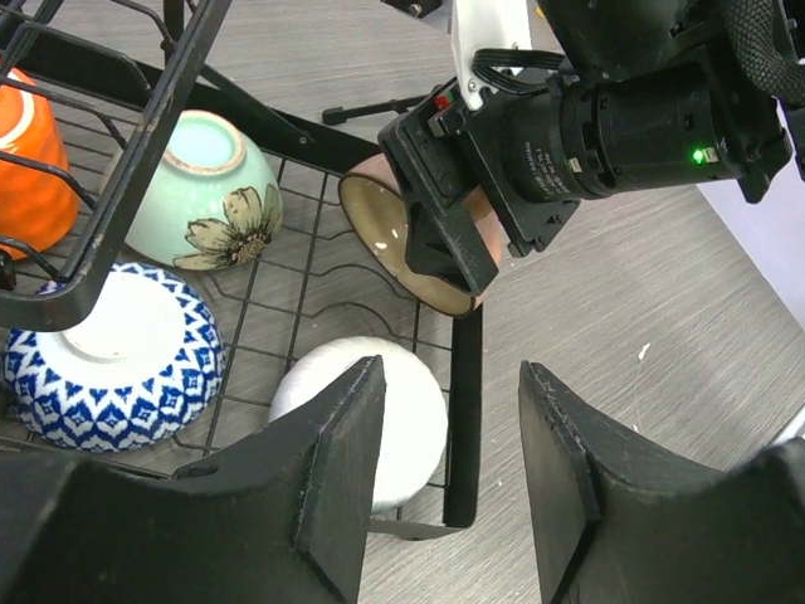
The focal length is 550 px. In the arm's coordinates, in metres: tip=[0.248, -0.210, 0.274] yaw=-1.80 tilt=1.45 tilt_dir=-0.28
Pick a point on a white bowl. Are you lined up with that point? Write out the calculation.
White bowl: pixel (416, 409)
Going straight down, the gripper lands at: (291, 527)
Error right in the image ≈ 0.054 m
Error up in the image ≈ 0.060 m
Image right, in the arm's axes = (cos(yaw), sin(yaw)) = (cos(-1.80), sin(-1.80)) = (-0.227, -0.974)
Image up, in the arm's axes = (-sin(yaw), cos(yaw)) = (0.974, -0.227)
Move = error right × image right + error up × image up = 0.054 × (-0.227, -0.974) + 0.060 × (0.974, -0.227) = (0.046, -0.066) m
Goal = tip + move = (0.248, -0.210) + (0.046, -0.066) = (0.294, -0.276) m
Length of the move = √(0.046² + (-0.066)²) = 0.080 m
Lined up (within 0.02 m)? 0.080 ≥ 0.02, so no
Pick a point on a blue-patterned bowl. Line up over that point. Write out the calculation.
Blue-patterned bowl: pixel (116, 378)
Going straight down, the gripper lands at: (291, 527)
Error right in the image ≈ -0.110 m
Error up in the image ≈ 0.054 m
Image right, in the arm's axes = (cos(yaw), sin(yaw)) = (cos(-1.80), sin(-1.80)) = (-0.227, -0.974)
Image up, in the arm's axes = (-sin(yaw), cos(yaw)) = (0.974, -0.227)
Move = error right × image right + error up × image up = -0.110 × (-0.227, -0.974) + 0.054 × (0.974, -0.227) = (0.078, 0.095) m
Goal = tip + move = (0.248, -0.210) + (0.078, 0.095) = (0.326, -0.115) m
Length of the move = √(0.078² + 0.095²) = 0.123 m
Lined up already (within 0.02 m)? 0.123 ≥ 0.02, so no
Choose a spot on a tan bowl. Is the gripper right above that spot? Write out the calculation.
Tan bowl: pixel (357, 191)
Going straight down, the gripper lands at: (291, 527)
Error right in the image ≈ -0.002 m
Error up in the image ≈ 0.208 m
Image right, in the arm's axes = (cos(yaw), sin(yaw)) = (cos(-1.80), sin(-1.80)) = (-0.227, -0.974)
Image up, in the arm's axes = (-sin(yaw), cos(yaw)) = (0.974, -0.227)
Move = error right × image right + error up × image up = -0.002 × (-0.227, -0.974) + 0.208 × (0.974, -0.227) = (0.203, -0.045) m
Goal = tip + move = (0.248, -0.210) + (0.203, -0.045) = (0.451, -0.255) m
Length of the move = √(0.203² + (-0.045)²) = 0.208 m
Lined up (within 0.02 m)? 0.208 ≥ 0.02, so no
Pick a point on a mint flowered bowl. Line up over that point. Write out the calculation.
Mint flowered bowl: pixel (209, 214)
Going straight down, the gripper lands at: (291, 527)
Error right in the image ≈ -0.091 m
Error up in the image ≈ 0.172 m
Image right, in the arm's axes = (cos(yaw), sin(yaw)) = (cos(-1.80), sin(-1.80)) = (-0.227, -0.974)
Image up, in the arm's axes = (-sin(yaw), cos(yaw)) = (0.974, -0.227)
Move = error right × image right + error up × image up = -0.091 × (-0.227, -0.974) + 0.172 × (0.974, -0.227) = (0.188, 0.050) m
Goal = tip + move = (0.248, -0.210) + (0.188, 0.050) = (0.436, -0.160) m
Length of the move = √(0.188² + 0.050²) = 0.195 m
Lined up already (within 0.02 m)? 0.195 ≥ 0.02, so no
